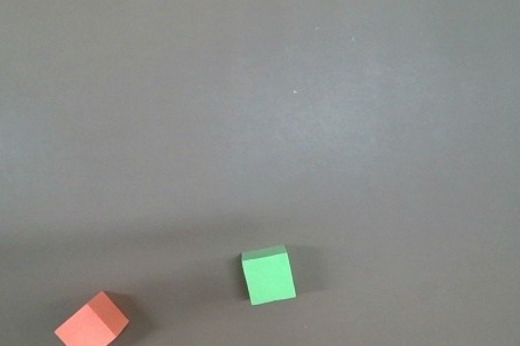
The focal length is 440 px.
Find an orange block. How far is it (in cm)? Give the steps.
Position in the image: (92, 327)
Edge pixels: (78, 311), (108, 345)
Size in pixels = sqrt((108 - 78)^2 + (345 - 311)^2) = 45 px
Physical size: about 6.0 cm
Depth = focal length * physical size / size in pixels = 440 * 6.0 / 45 = 58.7 cm
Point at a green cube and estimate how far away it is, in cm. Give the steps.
Position in the image: (269, 275)
Edge pixels: (245, 280), (291, 270)
Size in pixels = sqrt((291 - 245)^2 + (280 - 270)^2) = 47 px
Physical size: about 6.0 cm
Depth = focal length * physical size / size in pixels = 440 * 6.0 / 47 = 56.2 cm
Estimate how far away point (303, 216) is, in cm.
61.3
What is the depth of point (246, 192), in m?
0.611
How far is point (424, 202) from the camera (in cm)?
60.7
